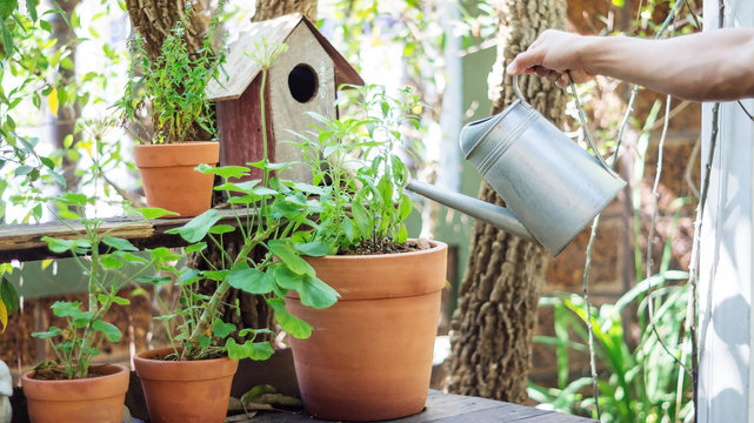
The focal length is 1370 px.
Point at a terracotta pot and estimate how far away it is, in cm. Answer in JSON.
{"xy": [178, 175], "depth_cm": 172.7}
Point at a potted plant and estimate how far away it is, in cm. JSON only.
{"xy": [174, 120], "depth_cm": 180.4}
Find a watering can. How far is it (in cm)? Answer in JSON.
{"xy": [531, 178], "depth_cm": 150.0}
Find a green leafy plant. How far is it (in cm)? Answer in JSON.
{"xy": [246, 270], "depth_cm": 157.1}
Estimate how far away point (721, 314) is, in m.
1.90
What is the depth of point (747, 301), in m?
1.87
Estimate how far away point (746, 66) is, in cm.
138.6
